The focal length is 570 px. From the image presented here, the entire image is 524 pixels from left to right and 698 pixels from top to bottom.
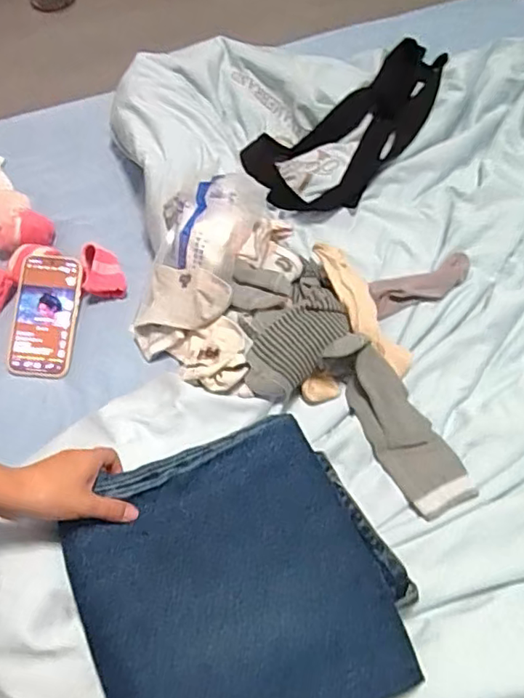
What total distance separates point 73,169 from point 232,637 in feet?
2.410

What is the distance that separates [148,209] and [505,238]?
48.8 centimetres

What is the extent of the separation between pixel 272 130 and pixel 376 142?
157 millimetres

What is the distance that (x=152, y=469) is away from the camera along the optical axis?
552 millimetres

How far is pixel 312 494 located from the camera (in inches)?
21.94

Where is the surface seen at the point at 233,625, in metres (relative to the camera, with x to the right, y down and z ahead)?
(-0.025, 0.244, 0.496)

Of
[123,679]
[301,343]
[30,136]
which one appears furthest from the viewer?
[30,136]

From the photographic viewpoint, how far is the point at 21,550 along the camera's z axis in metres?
0.519

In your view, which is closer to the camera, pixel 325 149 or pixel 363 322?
pixel 363 322

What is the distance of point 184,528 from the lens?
534mm

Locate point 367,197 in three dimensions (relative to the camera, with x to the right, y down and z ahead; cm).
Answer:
(15.2, -21.8, 84.5)

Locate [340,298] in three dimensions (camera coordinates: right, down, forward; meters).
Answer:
(0.094, -0.060, 0.696)

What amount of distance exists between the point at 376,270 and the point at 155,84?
414mm

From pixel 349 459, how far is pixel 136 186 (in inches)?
21.05

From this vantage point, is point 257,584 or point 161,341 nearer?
point 257,584

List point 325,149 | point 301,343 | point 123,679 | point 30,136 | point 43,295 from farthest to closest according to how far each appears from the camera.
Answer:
point 30,136 → point 325,149 → point 43,295 → point 301,343 → point 123,679

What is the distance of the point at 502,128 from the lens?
911mm

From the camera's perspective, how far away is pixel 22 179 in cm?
89.7

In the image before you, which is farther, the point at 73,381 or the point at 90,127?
the point at 90,127

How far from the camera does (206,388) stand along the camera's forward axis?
2.114 ft

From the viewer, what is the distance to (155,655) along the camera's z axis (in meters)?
0.479

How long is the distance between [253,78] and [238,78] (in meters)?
0.024

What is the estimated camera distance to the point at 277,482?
1.836 feet
